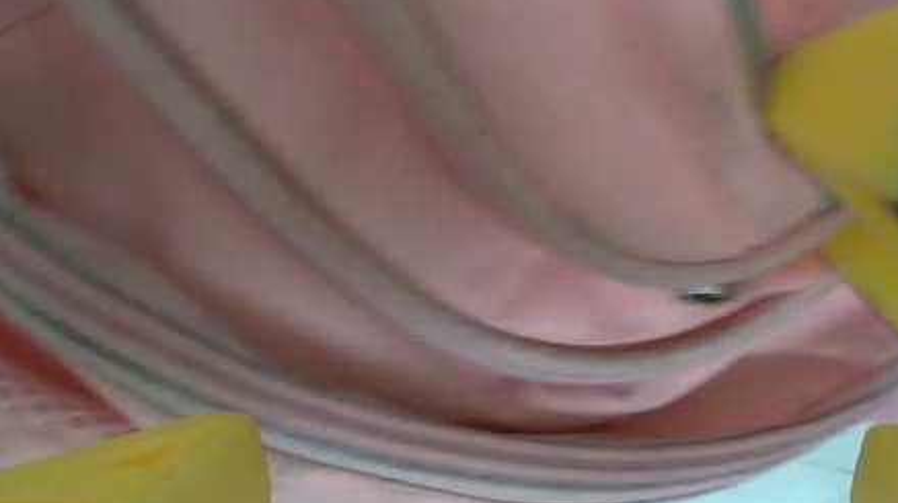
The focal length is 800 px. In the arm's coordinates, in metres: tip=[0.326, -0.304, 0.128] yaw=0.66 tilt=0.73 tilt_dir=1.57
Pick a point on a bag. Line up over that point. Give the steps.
Bag: pixel (335, 58)
Spot straight below the gripper: (414, 390)
Error right in the picture ≈ -0.020 m
Error up in the picture ≈ 0.055 m
Picture right, in the arm's axes = (cos(yaw), sin(yaw)) = (cos(0.66), sin(0.66)) = (0.790, 0.613)
Picture up, in the arm's axes = (-sin(yaw), cos(yaw)) = (-0.613, 0.790)
Move = error right × picture right + error up × picture up = -0.020 × (0.790, 0.613) + 0.055 × (-0.613, 0.790) = (-0.050, 0.031) m
Goal = tip + move = (0.326, -0.304) + (-0.050, 0.031) = (0.276, -0.273) m
Length of the move = √((-0.050)² + 0.031²) = 0.059 m
Lined up before the move (within 0.02 m)? 0.059 ≥ 0.02, so no
